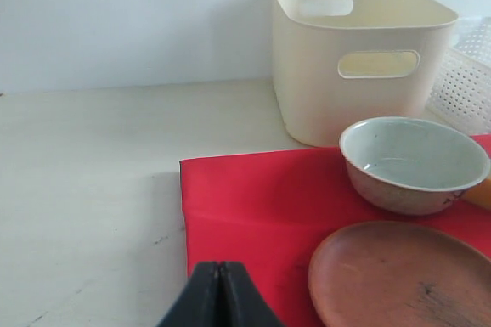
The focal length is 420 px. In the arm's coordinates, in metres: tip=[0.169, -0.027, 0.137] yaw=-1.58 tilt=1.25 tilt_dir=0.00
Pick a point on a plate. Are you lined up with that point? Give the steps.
Plate: pixel (406, 302)
Going straight down, the gripper lands: below the picture
Gap right in the picture ≈ 0.127 m
Gap up in the picture ≈ 0.105 m
Picture right, in the arm's axes = (cos(yaw), sin(yaw)) = (cos(-1.58), sin(-1.58)) = (-0.009, -1.000)
Picture up, in the arm's axes = (-sin(yaw), cos(yaw)) = (1.000, -0.009)
Move = gap right · picture right + gap up · picture up = 0.127 · (-0.009, -1.000) + 0.105 · (1.000, -0.009) = (0.104, -0.128) m
Goal = tip + move = (0.169, -0.027) + (0.104, -0.128) = (0.273, -0.155) m
Distance to move = √(0.104² + (-0.128)²) = 0.165 m
Lined up (within 0.02 m)? 0.165 ≥ 0.02, so no
